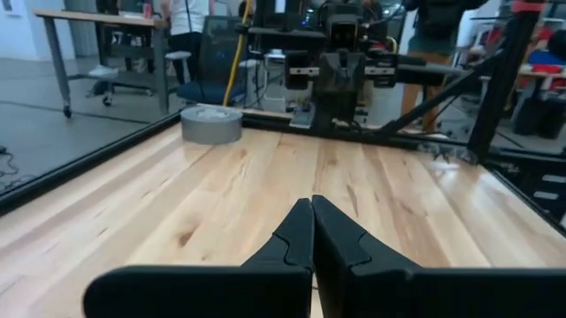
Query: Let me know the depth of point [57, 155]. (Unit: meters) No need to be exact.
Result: approx. 2.04 meters
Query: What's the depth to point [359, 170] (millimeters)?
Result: approx. 572 millimeters
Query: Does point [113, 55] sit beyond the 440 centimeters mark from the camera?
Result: no
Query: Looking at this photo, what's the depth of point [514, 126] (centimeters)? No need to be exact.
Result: approx. 356 centimeters
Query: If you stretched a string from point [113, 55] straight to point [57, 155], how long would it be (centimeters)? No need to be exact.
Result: approx. 163 centimeters
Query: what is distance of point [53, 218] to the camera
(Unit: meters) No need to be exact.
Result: approx. 0.37 meters
